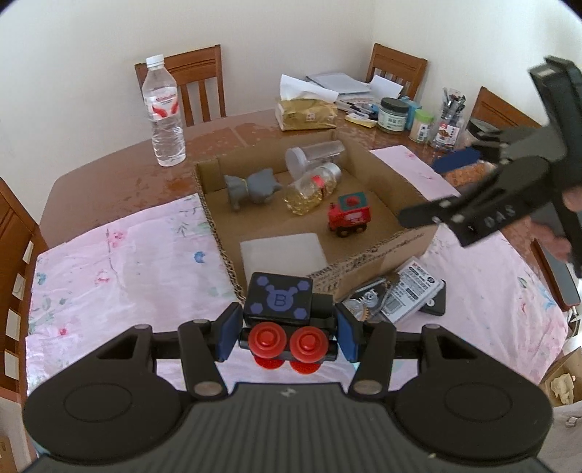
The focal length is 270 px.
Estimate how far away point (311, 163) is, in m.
0.397
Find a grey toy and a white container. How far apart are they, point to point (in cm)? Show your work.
Grey toy: pixel (261, 184), depth: about 35.7 cm
White container: pixel (302, 160), depth: about 39.2 cm
Offset across the image: about 7.2 cm
Depth offset = 39.2 - 35.7 = 3.5 cm
Distance = sqrt(offset across the image^2 + depth offset^2) = sqrt(7.2^2 + 3.5^2) = 8.0 cm
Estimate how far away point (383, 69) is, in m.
1.241
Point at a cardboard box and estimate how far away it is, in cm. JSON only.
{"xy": [356, 258], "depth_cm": 24.4}
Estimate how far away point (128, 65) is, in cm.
82.3
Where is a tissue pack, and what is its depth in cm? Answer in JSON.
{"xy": [298, 114], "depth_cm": 54.8}
